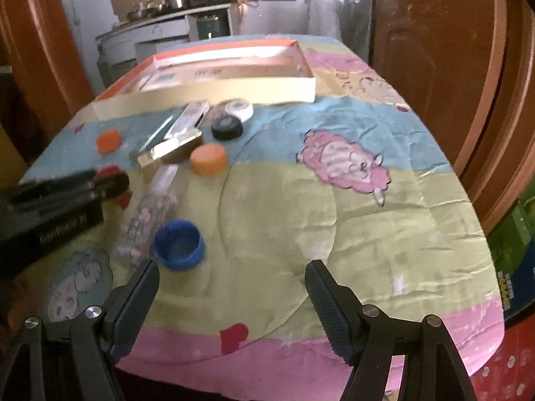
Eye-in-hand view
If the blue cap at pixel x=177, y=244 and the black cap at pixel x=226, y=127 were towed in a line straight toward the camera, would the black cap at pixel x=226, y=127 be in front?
no
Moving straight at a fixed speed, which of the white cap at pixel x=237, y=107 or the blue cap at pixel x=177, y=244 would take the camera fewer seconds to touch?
the blue cap
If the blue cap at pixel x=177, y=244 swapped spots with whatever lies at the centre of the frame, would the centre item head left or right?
left
